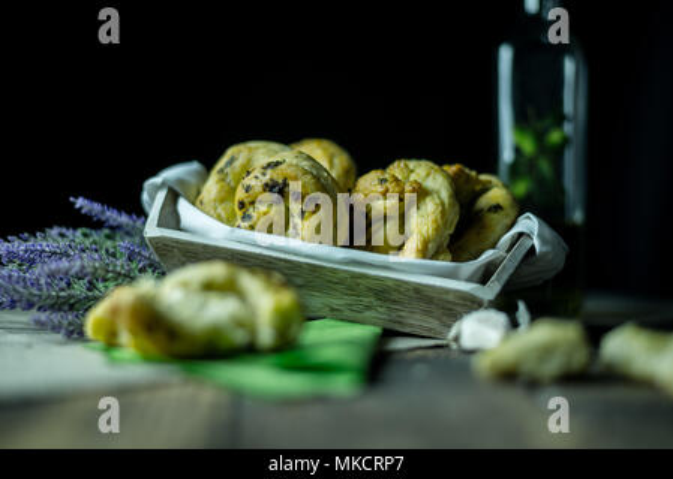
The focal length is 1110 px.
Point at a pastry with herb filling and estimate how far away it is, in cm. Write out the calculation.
Position in the image: (200, 313)
Edge pixels: (86, 319), (300, 307)
Apparent size = √((300 − 86)² + (319 − 307)²) = 214 px
True size ≈ 13.1 cm
Depth = focal length × true size / apparent size = 1110 × 13.1 / 214 = 67.9 cm
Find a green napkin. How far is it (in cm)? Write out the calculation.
Position in the image: (287, 367)
Edge pixels: (92, 346), (370, 358)
Apparent size = √((370 − 92)² + (358 − 346)²) = 278 px
True size ≈ 16.6 cm
Depth = focal length × true size / apparent size = 1110 × 16.6 / 278 = 66.3 cm
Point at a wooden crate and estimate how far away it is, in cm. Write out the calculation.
Position in the image: (337, 282)
Edge pixels: (146, 237), (484, 306)
Apparent size = √((484 − 146)² + (306 − 237)²) = 345 px
True size ≈ 24.9 cm
Depth = focal length × true size / apparent size = 1110 × 24.9 / 345 = 80.1 cm
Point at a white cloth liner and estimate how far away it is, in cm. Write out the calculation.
Position in the image: (339, 255)
Edge pixels: (141, 198), (561, 267)
Apparent size = √((561 − 141)² + (267 − 198)²) = 426 px
True size ≈ 32.7 cm
Depth = focal length × true size / apparent size = 1110 × 32.7 / 426 = 85.2 cm
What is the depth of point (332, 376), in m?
0.647
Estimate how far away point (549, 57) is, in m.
1.057
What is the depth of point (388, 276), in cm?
77.5
